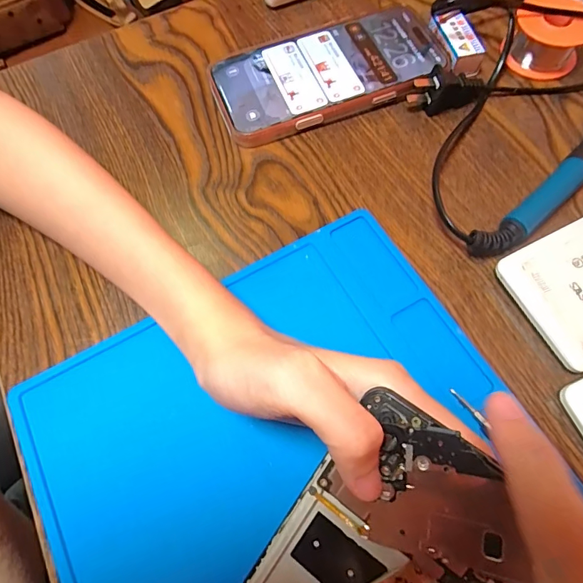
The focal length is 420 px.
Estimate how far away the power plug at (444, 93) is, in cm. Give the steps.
Edges: (415, 80), (474, 101)
Actual size across the line of sight ≈ 4.4 cm
Size in the image = sqrt((474 - 415)^2 + (101 - 80)^2) = 63 px
Distance from the camera = focal length * actual size / size in the image = 420 * 4.4 / 63 = 29.3 cm
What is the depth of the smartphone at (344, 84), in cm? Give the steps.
Edges: (220, 111), (439, 40)
Actual size across the line of sight ≈ 16.7 cm
Size in the image = sqrt((439 - 220)^2 + (111 - 40)^2) = 230 px
Distance from the camera = focal length * actual size / size in the image = 420 * 16.7 / 230 = 30.5 cm
